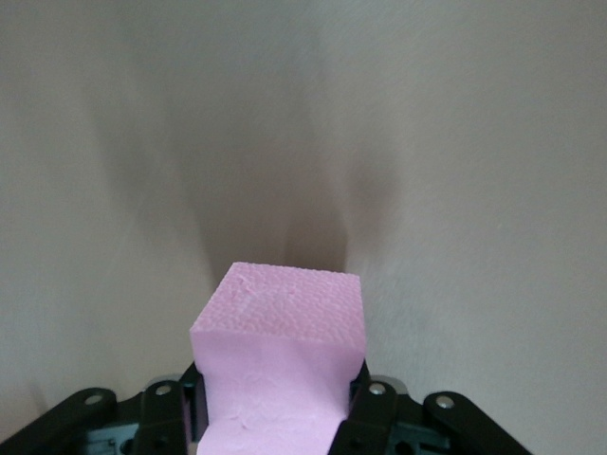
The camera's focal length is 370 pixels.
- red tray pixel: not in the image
- the spot at (560, 210) camera distance: 0.177 metres
- depth to the spot at (346, 251): 0.191 metres
- farther from camera (the spot at (149, 269) vs the pink block): the spot at (149, 269)
